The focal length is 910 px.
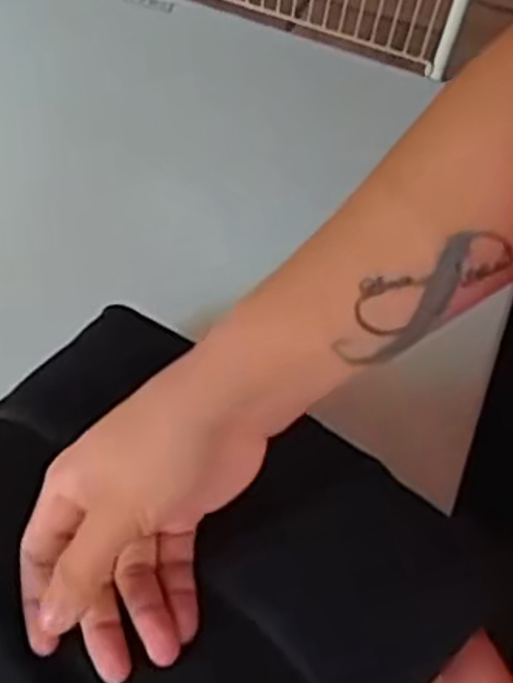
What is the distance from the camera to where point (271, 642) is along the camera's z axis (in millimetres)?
395

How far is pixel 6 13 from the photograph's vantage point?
0.757 m

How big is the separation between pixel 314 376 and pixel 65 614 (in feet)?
0.459

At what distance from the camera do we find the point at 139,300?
847 mm

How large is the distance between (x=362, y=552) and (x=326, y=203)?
47.0cm

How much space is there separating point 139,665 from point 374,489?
0.143 m

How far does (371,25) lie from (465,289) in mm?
1442

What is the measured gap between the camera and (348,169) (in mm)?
844

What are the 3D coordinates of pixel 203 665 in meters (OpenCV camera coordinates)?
(-0.023, 0.128, 0.389)

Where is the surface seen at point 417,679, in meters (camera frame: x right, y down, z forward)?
(0.063, 0.133, 0.400)

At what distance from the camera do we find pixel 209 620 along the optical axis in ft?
1.320

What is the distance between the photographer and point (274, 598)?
411 millimetres

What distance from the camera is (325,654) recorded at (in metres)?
0.394

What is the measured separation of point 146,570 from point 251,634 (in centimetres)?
5.2

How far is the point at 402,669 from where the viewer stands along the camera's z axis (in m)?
0.400

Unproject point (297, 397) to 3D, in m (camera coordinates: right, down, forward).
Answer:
(0.016, 0.022, 0.392)

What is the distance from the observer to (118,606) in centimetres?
40.6
